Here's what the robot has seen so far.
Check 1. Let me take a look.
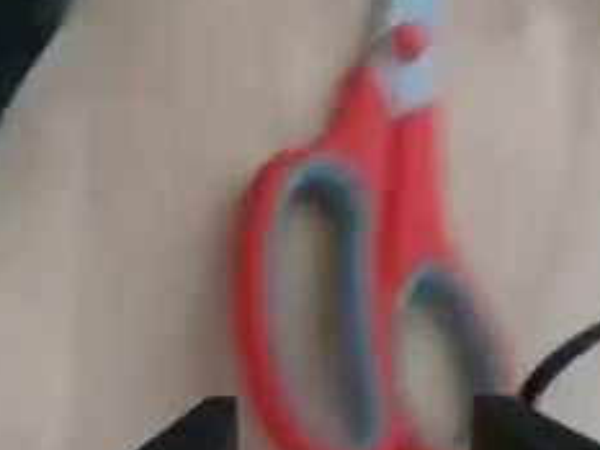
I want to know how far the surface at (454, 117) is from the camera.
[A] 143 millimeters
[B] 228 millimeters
B
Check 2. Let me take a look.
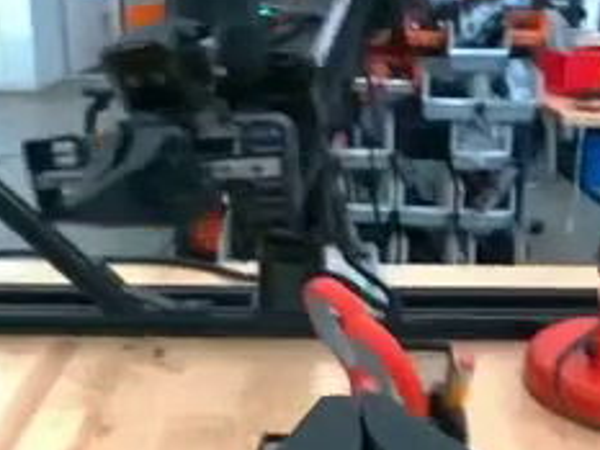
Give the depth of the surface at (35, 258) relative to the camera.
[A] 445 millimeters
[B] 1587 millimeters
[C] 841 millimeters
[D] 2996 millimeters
C
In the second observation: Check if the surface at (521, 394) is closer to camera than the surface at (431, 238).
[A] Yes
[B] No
A
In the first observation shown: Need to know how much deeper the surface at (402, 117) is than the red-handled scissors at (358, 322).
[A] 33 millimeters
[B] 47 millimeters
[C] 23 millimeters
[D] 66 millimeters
A
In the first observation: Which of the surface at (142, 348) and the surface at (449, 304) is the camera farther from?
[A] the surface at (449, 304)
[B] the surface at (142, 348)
A
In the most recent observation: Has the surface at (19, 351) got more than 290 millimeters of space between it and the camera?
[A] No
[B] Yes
B
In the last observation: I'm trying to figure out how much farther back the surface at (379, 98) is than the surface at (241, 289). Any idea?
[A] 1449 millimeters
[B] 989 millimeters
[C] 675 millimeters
A
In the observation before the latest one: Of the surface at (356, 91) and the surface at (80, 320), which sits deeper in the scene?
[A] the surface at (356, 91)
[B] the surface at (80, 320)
A
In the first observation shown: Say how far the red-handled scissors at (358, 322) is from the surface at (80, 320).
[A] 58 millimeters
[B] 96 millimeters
A
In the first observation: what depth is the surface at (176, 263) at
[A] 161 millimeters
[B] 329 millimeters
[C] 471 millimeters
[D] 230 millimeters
A
